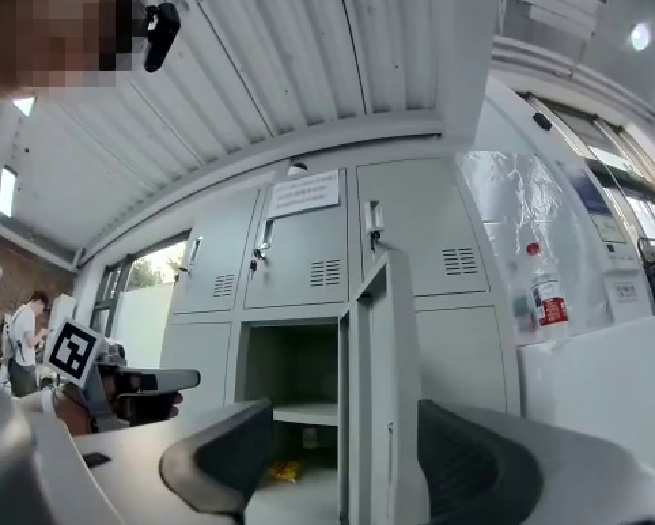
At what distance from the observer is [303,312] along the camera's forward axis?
1.410 feet

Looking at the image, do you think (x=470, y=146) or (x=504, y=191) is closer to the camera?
(x=504, y=191)

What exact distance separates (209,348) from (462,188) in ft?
2.531

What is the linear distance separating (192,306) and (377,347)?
558 millimetres

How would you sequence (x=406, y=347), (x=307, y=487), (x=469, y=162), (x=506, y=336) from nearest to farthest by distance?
(x=406, y=347)
(x=506, y=336)
(x=307, y=487)
(x=469, y=162)

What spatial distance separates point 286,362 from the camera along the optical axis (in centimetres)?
64.9

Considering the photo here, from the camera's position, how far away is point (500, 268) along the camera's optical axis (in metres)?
0.383

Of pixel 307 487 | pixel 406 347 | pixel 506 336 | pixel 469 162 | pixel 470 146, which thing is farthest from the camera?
pixel 470 146

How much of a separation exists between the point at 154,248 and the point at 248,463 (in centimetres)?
310.6

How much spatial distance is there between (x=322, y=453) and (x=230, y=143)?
214.2cm

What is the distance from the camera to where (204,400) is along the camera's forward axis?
1.287 ft

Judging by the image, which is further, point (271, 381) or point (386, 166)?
point (386, 166)

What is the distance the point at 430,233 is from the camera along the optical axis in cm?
43.8

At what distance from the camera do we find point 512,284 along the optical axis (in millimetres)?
365

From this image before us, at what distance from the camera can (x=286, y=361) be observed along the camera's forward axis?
0.650 metres

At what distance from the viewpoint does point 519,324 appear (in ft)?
1.136

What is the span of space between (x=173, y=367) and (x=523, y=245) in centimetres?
99.1

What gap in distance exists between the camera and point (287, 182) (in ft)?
2.164

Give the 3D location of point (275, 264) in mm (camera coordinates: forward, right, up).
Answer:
(514, -132, -3)

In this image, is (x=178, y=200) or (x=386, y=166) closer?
(x=386, y=166)

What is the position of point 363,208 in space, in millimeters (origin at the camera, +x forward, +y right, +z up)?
(522, 90, 138)

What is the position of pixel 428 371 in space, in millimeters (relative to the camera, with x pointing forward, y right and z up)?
(306, 181, -190)

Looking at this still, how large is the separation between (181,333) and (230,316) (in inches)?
7.63
